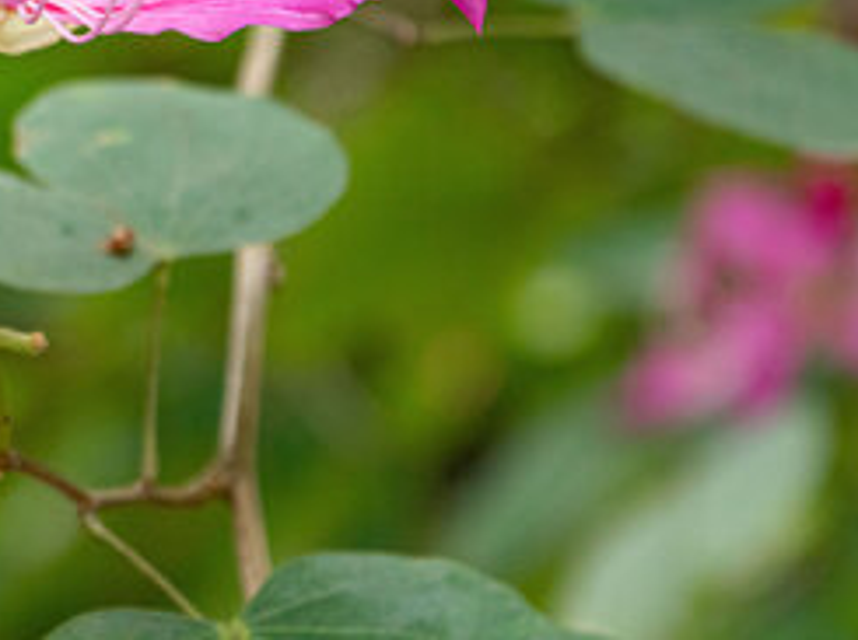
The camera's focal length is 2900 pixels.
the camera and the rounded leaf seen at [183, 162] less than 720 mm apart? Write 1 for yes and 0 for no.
1
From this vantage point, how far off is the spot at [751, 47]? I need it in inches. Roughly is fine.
That's 20 in.
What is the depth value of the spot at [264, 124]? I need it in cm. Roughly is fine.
46 cm, roughly.
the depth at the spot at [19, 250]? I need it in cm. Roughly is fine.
It's roughly 42 cm from the lens.
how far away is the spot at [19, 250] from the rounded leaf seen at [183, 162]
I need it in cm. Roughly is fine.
roughly 4 cm
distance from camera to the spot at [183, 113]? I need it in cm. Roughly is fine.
It's roughly 46 cm from the lens.
